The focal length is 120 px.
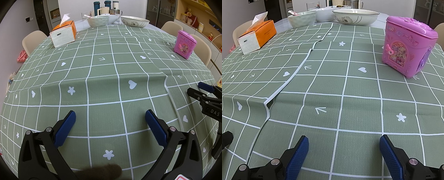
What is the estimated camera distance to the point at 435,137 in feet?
0.332

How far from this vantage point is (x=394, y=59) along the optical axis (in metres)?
0.185

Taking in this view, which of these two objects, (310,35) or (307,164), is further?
(310,35)

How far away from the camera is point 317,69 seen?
21.0cm

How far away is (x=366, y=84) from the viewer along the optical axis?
17.4 cm

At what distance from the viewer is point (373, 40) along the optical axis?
29.8cm

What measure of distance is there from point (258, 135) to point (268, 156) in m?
0.033

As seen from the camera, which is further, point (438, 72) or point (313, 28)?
point (313, 28)

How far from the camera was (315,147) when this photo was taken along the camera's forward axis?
0.375 ft

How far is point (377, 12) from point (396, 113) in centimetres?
43.4

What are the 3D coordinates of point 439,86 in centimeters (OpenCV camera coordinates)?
(19.5, -1.4, 16.4)

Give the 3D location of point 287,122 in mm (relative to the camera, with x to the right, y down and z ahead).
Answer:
(-57, 38, 139)

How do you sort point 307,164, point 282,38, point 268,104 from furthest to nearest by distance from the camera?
point 282,38 > point 268,104 > point 307,164

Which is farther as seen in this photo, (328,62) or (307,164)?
(328,62)

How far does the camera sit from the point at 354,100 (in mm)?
154

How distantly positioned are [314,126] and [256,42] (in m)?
0.374

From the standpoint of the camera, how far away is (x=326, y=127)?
130mm

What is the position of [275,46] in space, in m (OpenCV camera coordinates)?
(-0.180, -0.141, 0.335)

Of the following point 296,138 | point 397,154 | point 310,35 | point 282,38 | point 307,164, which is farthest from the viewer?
point 282,38

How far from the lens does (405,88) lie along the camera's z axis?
163mm

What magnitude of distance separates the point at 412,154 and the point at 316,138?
0.347ft

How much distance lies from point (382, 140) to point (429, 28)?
18.7cm

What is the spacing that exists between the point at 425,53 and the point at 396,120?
0.400ft
